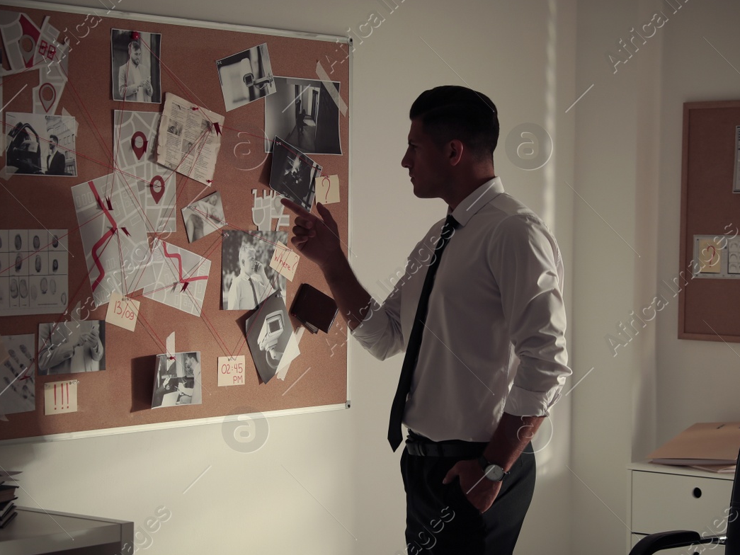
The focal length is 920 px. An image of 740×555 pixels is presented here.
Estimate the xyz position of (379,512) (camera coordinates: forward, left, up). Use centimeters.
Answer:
(309, -3, -80)

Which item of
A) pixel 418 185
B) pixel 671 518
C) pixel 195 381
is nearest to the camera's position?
pixel 418 185

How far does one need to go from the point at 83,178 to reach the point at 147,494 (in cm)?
88

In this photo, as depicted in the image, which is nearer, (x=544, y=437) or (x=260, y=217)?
(x=260, y=217)

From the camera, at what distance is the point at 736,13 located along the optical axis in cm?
345

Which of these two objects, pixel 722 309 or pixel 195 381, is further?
pixel 722 309

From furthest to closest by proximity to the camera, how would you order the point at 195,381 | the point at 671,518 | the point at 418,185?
the point at 671,518, the point at 195,381, the point at 418,185

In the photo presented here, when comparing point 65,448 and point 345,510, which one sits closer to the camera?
point 65,448

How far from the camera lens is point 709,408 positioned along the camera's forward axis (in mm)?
3511

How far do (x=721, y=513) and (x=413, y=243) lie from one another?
1.38 meters

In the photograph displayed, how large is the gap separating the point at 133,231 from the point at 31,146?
341 millimetres

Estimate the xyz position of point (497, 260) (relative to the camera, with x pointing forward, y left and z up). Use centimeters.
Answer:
(200, -28, 4)

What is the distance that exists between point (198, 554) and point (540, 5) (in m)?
2.35

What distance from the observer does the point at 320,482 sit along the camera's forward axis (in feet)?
9.60

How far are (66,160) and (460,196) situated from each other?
1022 mm

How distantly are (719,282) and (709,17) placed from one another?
3.33 ft

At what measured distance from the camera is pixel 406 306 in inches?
88.0

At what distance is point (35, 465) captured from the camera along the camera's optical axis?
2327mm

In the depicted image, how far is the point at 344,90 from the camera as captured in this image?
2.92m

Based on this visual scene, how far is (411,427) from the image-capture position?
2.10 meters

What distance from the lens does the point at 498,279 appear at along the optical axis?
2.00 metres

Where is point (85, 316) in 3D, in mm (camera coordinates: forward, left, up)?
(2402, 743, -101)

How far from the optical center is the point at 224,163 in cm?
265
